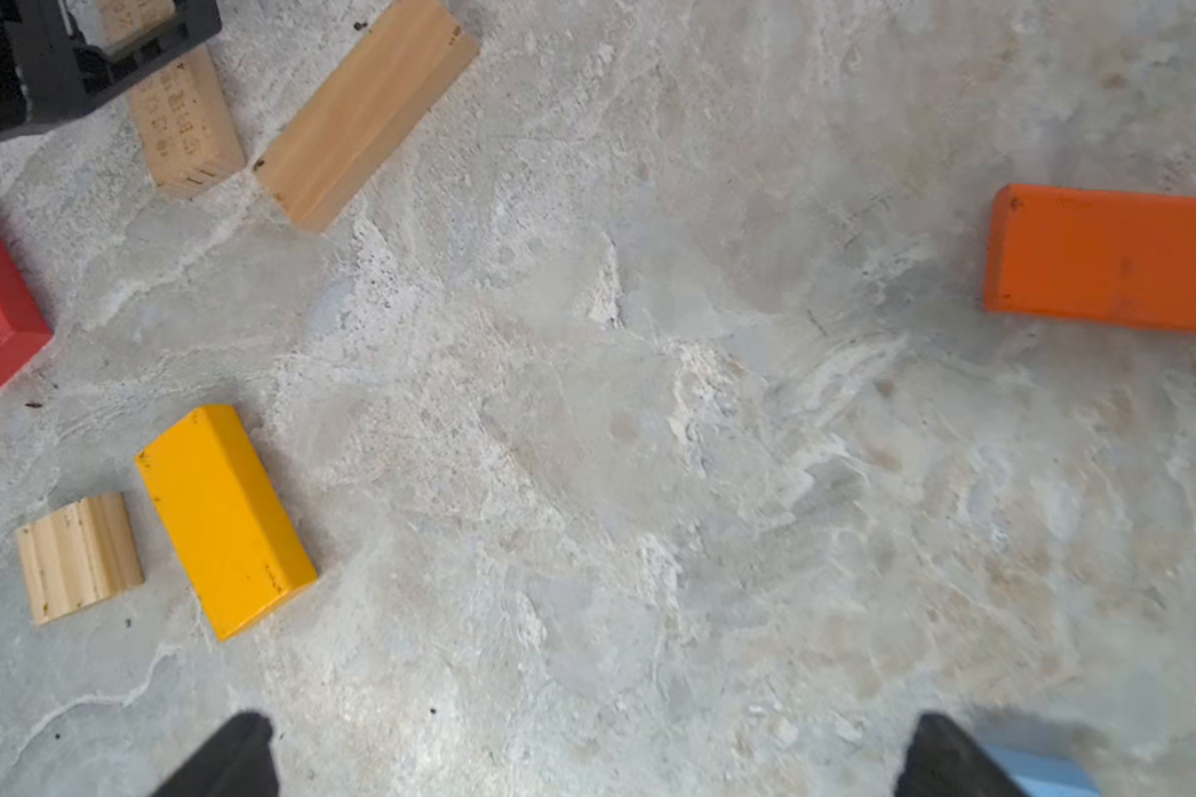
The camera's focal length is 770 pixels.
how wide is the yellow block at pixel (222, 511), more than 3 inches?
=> No
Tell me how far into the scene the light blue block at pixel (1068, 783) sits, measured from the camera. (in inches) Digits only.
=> 7.2
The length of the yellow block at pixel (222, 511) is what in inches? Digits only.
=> 2.4
